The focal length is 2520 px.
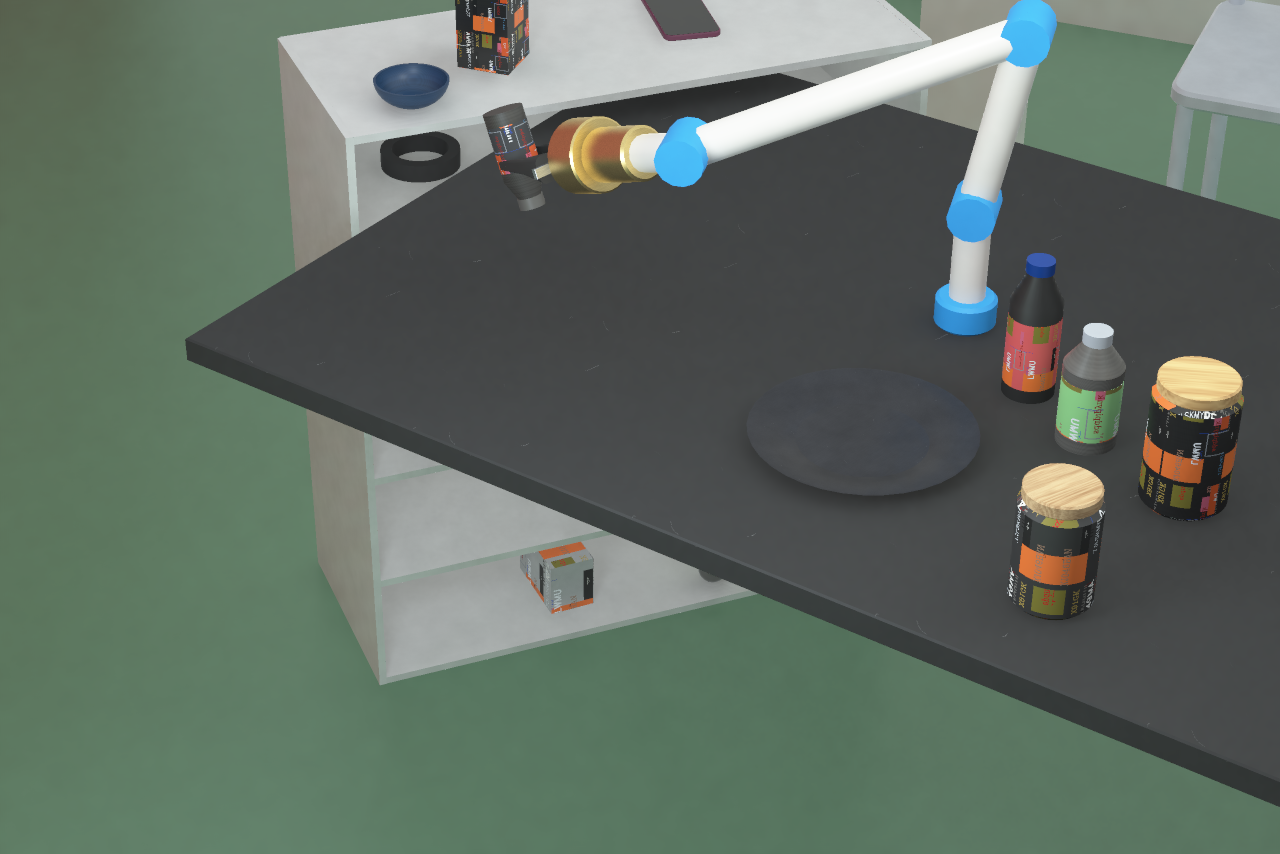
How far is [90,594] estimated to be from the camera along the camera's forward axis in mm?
3698

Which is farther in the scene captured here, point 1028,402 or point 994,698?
point 994,698

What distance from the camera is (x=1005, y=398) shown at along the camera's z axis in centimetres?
265.5

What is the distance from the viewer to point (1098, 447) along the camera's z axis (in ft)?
8.401

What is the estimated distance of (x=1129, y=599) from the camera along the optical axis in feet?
7.749

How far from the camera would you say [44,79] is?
5165 millimetres

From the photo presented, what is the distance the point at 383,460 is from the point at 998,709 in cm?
91.6

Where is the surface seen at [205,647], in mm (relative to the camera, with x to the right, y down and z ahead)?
(-620, 315, 3595)

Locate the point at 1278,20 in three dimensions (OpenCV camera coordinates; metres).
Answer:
(1.097, -0.699, 4.330)

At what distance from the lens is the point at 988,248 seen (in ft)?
8.942

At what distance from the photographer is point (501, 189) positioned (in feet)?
9.983

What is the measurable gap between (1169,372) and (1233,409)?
70 mm

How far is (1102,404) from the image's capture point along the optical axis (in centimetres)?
253.2

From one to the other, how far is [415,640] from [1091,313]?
1.219 m

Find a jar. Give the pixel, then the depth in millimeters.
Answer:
[1191, 438], 2411 millimeters

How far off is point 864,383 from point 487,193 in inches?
24.12

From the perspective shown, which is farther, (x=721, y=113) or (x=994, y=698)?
(x=994, y=698)
